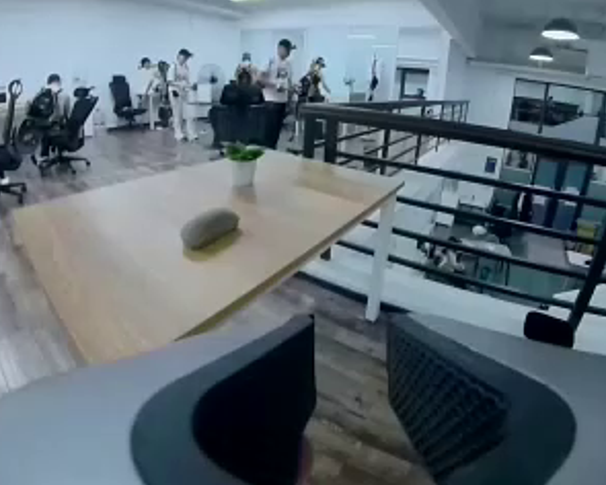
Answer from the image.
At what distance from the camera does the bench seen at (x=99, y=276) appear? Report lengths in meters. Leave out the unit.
0.65
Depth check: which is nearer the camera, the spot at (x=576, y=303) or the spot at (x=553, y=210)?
spot at (x=576, y=303)
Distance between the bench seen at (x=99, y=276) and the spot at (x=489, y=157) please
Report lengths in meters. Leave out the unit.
8.91
